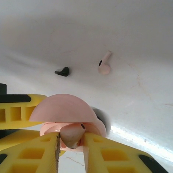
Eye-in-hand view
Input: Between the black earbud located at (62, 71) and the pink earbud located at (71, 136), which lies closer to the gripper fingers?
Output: the pink earbud
